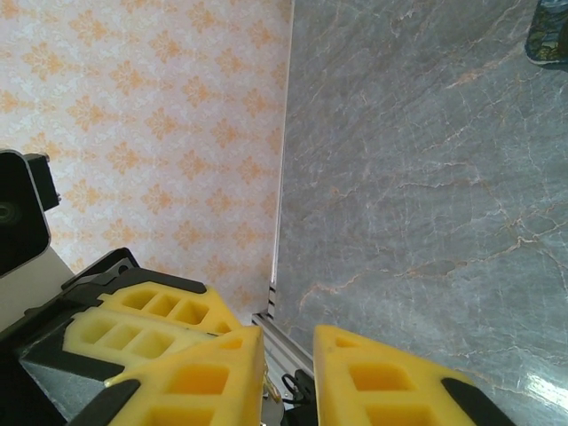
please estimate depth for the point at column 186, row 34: 65.8 cm.
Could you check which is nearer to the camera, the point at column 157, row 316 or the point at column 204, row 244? The point at column 157, row 316.
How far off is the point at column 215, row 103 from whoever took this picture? 69.7 cm.
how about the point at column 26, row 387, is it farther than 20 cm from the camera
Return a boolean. False
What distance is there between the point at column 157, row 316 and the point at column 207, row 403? 7.0 cm.
